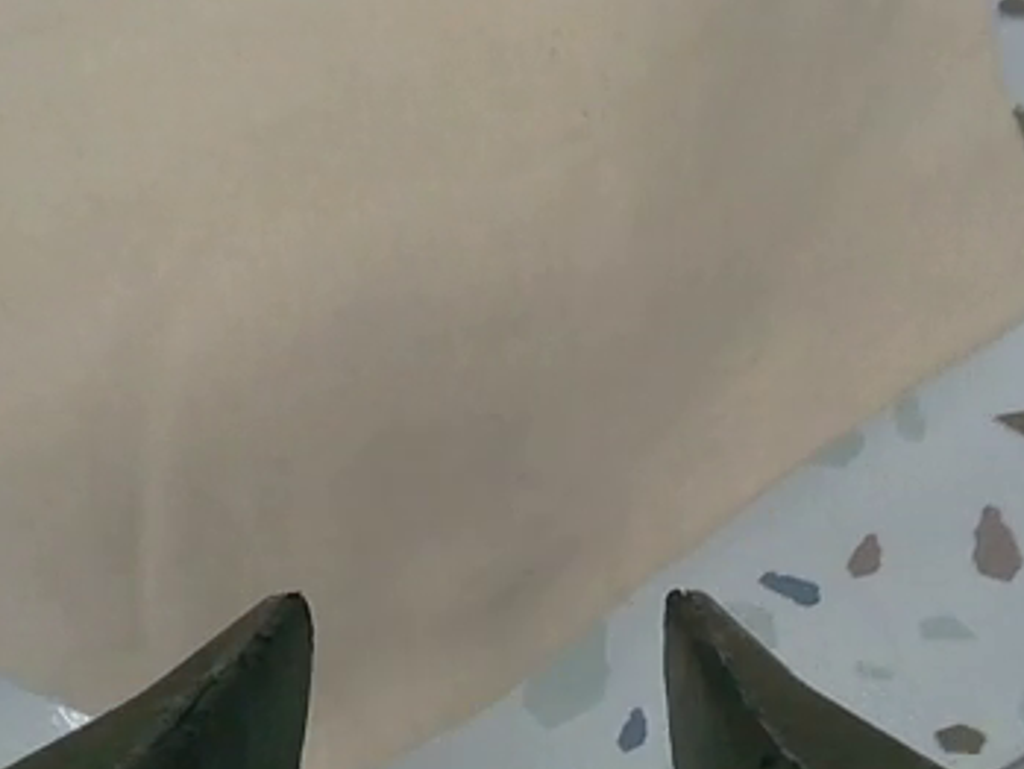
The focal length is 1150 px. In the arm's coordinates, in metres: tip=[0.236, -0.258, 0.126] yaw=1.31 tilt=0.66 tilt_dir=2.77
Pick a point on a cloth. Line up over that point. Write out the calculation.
Cloth: pixel (198, 162)
Spot straight below the gripper: (472, 479)
Error right in the image ≈ -0.045 m
Error up in the image ≈ 0.058 m
Image right, in the arm's axes = (cos(yaw), sin(yaw)) = (cos(1.31), sin(1.31)) = (0.258, 0.966)
Image up, in the arm's axes = (-sin(yaw), cos(yaw)) = (-0.966, 0.258)
Move = error right · image right + error up · image up = -0.045 · (0.258, 0.966) + 0.058 · (-0.966, 0.258) = (-0.068, -0.029) m
Goal = tip + move = (0.236, -0.258) + (-0.068, -0.029) = (0.168, -0.287) m
Length of the move = √((-0.068)² + (-0.029)²) = 0.074 m
Lined up to begin with (within 0.02 m)? 0.074 ≥ 0.02, so no
